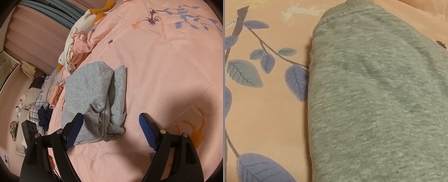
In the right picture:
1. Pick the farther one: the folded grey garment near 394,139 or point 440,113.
Point 440,113.
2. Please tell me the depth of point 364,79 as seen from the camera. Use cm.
About 16.2 centimetres.
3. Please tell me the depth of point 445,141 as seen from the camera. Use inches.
About 5.8 inches.
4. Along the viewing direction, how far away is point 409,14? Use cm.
About 42.3 centimetres.
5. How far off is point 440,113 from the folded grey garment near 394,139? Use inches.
About 2.6 inches.
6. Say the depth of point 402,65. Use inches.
About 6.9 inches.
